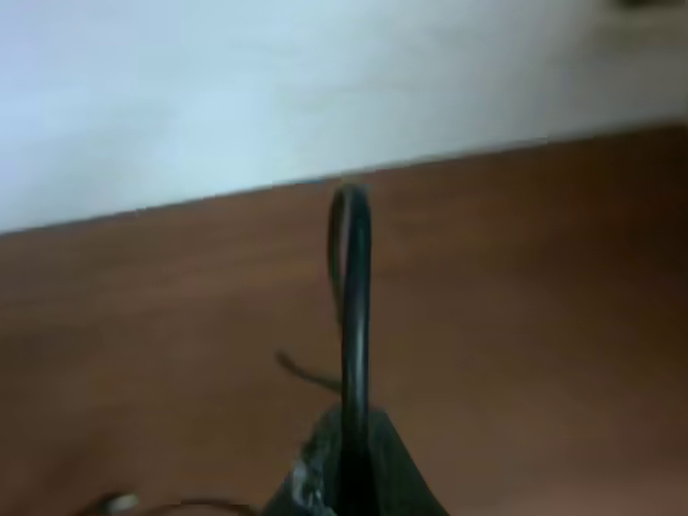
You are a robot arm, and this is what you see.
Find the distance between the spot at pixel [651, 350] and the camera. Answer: 48.4 cm
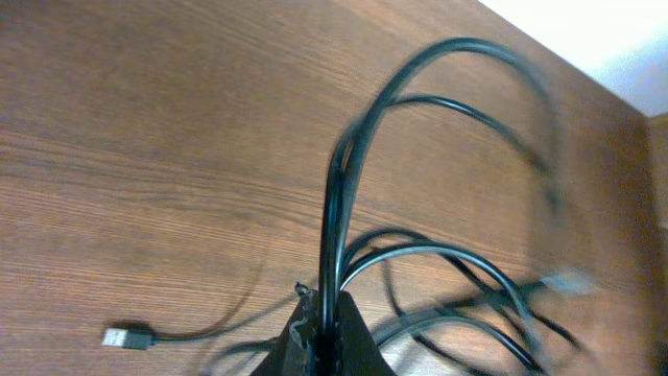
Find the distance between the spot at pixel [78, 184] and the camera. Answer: 25.3 cm
